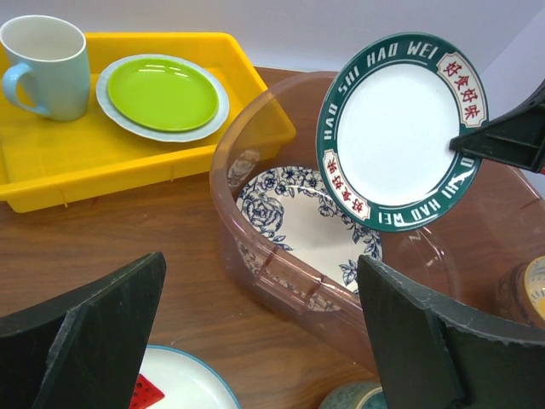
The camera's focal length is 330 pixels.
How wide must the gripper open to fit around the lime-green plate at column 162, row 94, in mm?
149 millimetres
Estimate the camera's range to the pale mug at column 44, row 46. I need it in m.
0.394 metres
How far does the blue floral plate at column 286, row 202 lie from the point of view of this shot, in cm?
46.7 centimetres
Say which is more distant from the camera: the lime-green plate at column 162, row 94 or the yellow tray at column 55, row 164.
The lime-green plate
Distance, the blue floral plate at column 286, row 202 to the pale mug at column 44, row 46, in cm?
35.4 centimetres
